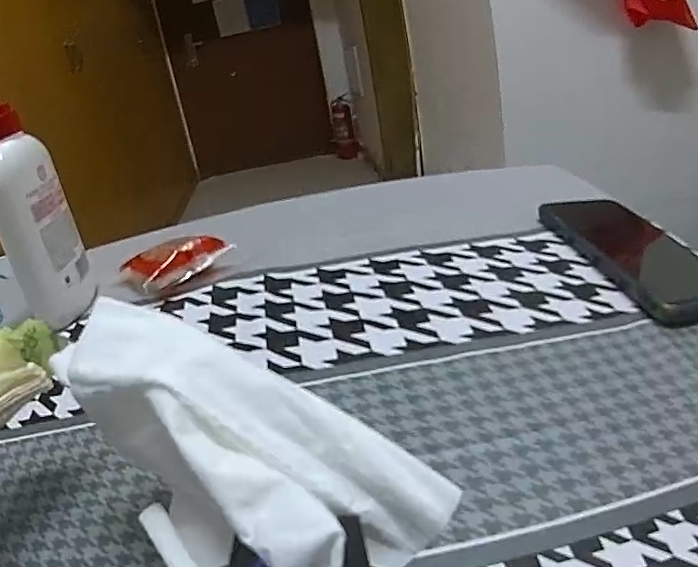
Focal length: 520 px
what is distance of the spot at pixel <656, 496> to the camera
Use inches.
Depth: 6.2 inches.
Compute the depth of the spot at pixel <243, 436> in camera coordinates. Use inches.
The depth is 4.6 inches.
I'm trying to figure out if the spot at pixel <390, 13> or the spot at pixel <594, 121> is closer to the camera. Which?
The spot at pixel <594, 121>, by the look of it.
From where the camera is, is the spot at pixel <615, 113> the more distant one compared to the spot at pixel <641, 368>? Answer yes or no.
yes
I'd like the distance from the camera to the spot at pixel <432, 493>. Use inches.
I'd say 4.9 inches.
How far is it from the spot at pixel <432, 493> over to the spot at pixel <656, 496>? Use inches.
4.1 inches or so.
